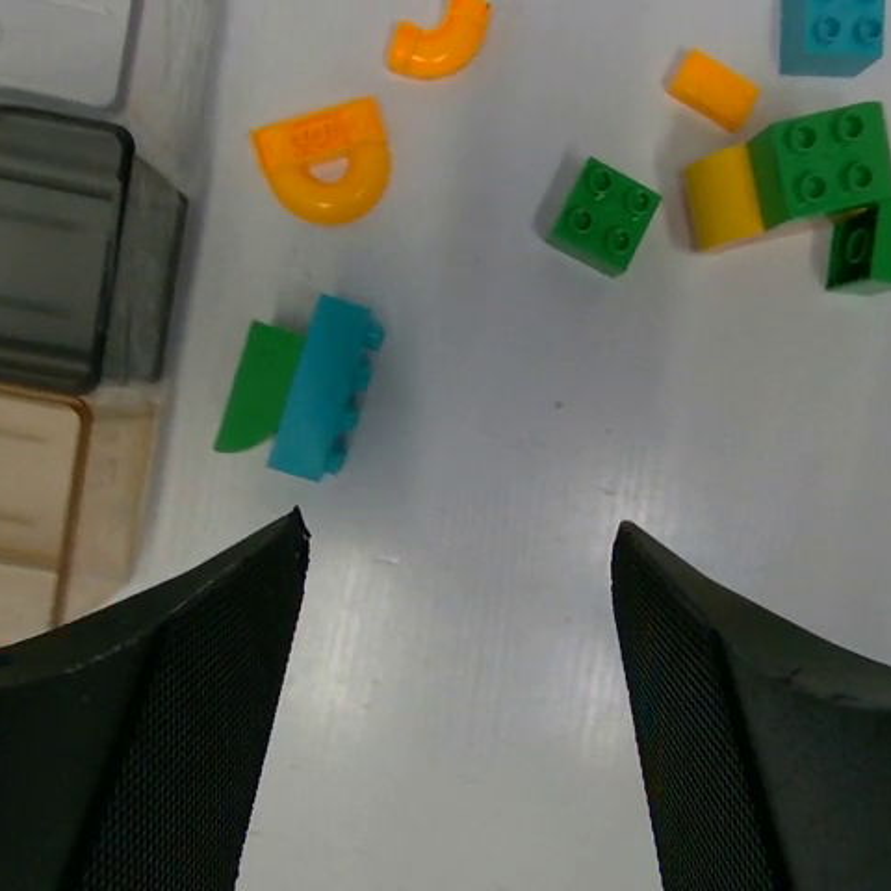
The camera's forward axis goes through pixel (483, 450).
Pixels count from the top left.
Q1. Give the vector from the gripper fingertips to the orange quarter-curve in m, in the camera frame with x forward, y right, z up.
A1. [0.119, -0.010, 0.171]

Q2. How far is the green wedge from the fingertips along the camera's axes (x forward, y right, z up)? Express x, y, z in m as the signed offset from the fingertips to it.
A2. [0.101, -0.071, 0.040]

